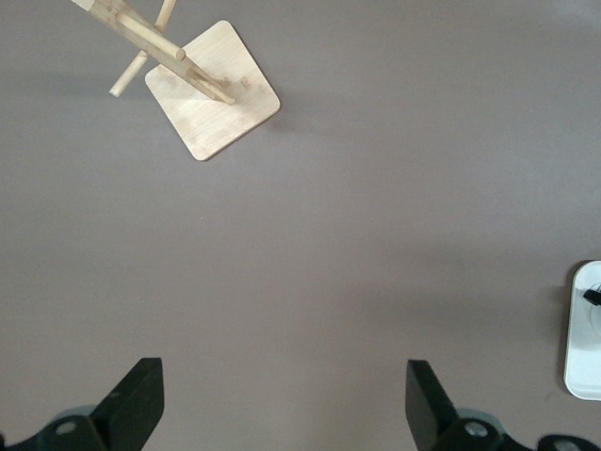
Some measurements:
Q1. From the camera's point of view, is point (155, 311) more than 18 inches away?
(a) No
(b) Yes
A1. b

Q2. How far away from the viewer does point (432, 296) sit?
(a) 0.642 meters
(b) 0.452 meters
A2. a

